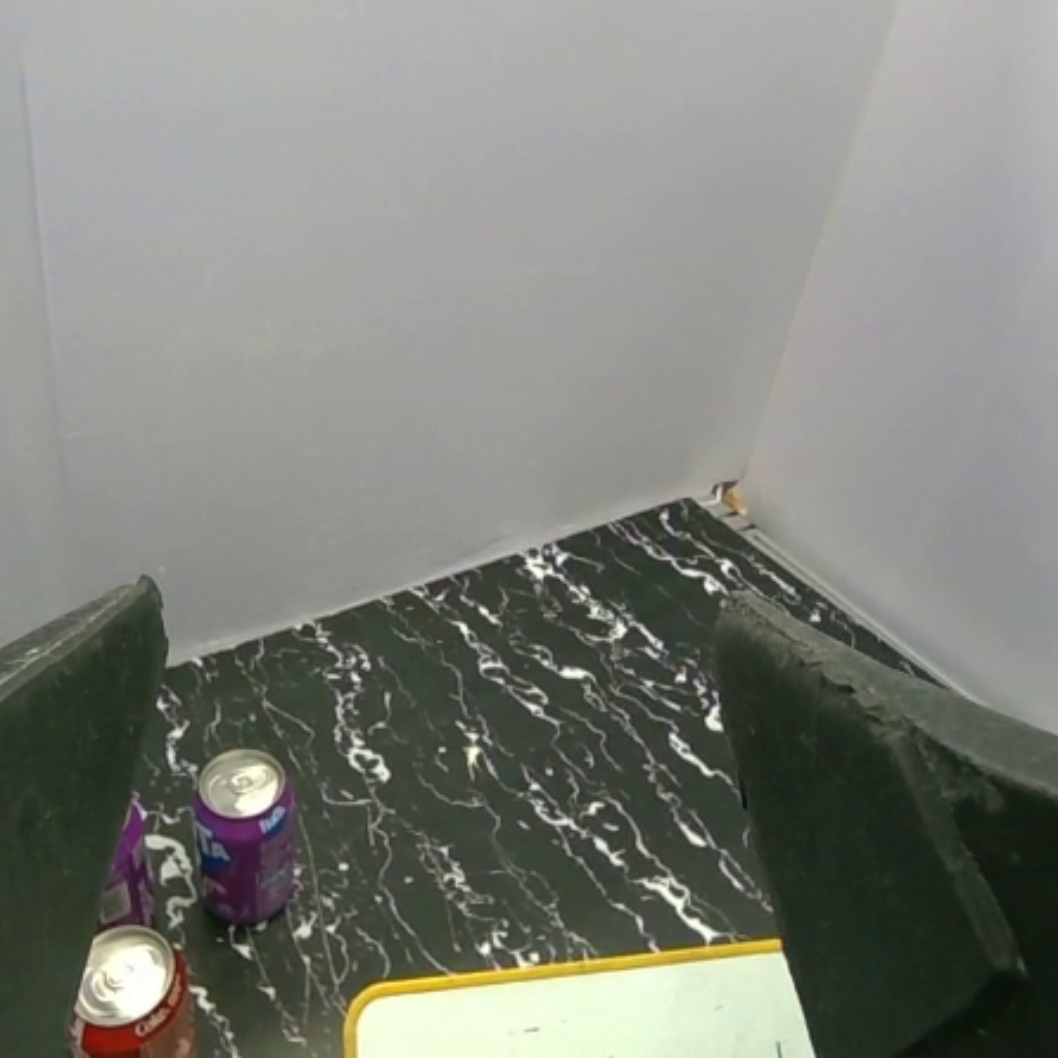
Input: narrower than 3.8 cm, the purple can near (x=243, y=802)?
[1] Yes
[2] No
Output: [2] No
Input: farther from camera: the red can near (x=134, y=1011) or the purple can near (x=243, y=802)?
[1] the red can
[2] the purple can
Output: [2] the purple can
